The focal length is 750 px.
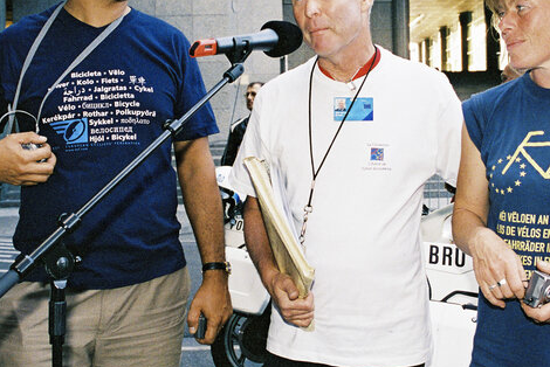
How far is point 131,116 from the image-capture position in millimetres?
2221

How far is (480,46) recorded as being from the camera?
49958 millimetres

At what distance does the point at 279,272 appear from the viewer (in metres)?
2.18

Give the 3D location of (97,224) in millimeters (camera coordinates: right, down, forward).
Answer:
(-523, 122, 2206)

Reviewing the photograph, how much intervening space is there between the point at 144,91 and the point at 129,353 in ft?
2.60

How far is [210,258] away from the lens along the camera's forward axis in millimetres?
2357

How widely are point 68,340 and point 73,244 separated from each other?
0.92 ft

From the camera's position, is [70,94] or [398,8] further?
[398,8]

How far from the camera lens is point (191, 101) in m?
2.40

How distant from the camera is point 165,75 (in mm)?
2321

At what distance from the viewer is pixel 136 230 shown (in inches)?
88.3

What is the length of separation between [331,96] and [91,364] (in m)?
1.09

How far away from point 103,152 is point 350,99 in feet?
2.46

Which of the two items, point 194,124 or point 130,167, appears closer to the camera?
point 130,167

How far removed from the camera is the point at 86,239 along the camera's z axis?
86.9 inches

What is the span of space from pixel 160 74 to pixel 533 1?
1.10m

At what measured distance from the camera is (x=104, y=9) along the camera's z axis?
236 cm

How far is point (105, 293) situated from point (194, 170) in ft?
1.58

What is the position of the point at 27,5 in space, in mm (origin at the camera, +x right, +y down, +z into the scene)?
(-5918, -4266, 17703)

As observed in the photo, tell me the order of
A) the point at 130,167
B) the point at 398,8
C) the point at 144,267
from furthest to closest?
the point at 398,8 → the point at 144,267 → the point at 130,167

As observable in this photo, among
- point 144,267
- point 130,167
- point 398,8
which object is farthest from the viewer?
point 398,8

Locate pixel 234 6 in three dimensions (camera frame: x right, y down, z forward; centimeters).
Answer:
(-108, -475, 1989)

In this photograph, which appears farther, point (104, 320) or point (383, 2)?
point (383, 2)
